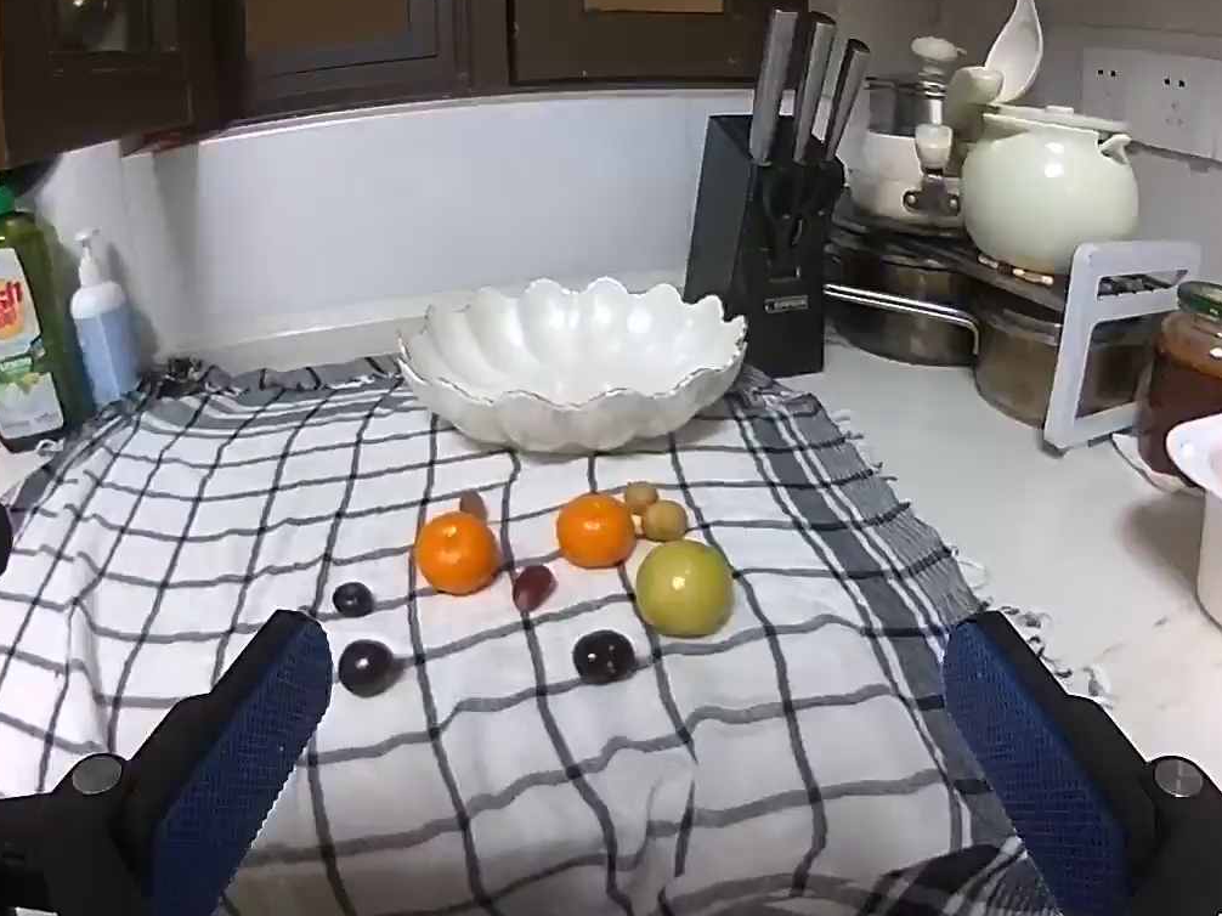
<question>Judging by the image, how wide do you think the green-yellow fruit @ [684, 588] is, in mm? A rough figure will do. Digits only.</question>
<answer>48</answer>
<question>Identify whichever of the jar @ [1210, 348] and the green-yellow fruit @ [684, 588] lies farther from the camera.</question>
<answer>jar</answer>
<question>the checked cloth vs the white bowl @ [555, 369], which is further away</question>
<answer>white bowl</answer>
